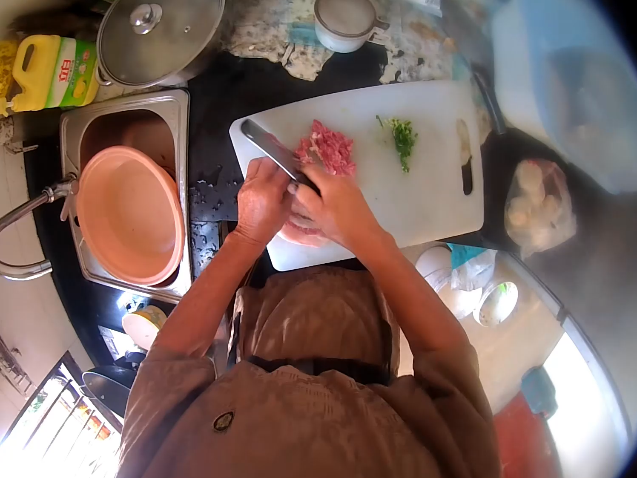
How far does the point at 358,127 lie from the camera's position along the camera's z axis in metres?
0.398

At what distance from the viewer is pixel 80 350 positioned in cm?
55.2

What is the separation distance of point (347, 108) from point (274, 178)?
17.2 centimetres

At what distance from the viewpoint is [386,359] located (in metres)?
0.393

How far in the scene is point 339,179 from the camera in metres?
0.326

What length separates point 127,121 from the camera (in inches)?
19.40

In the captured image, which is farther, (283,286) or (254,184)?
(283,286)

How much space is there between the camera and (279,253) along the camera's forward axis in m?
0.487

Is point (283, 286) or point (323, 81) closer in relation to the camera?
point (323, 81)

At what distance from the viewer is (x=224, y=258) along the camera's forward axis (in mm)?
360

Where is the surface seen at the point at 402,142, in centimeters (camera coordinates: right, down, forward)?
(14.2, -15.7, 39.4)

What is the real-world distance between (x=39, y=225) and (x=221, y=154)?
0.599 metres

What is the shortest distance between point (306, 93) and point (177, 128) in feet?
0.775

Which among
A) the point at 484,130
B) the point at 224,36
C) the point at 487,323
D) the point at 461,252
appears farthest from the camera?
the point at 487,323

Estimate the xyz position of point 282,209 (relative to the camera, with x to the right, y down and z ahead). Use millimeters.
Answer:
(-53, -43, 380)

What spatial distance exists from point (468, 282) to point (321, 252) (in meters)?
0.707

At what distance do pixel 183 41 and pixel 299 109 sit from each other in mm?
250

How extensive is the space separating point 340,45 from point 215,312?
0.437 meters

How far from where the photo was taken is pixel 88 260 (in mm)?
504

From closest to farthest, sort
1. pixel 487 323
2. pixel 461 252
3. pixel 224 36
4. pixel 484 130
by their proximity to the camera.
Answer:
1. pixel 224 36
2. pixel 484 130
3. pixel 461 252
4. pixel 487 323

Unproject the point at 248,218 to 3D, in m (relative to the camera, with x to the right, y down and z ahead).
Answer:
(-0.101, -0.031, 0.370)

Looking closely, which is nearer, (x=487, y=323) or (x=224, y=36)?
(x=224, y=36)

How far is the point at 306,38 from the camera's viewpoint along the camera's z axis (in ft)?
1.127
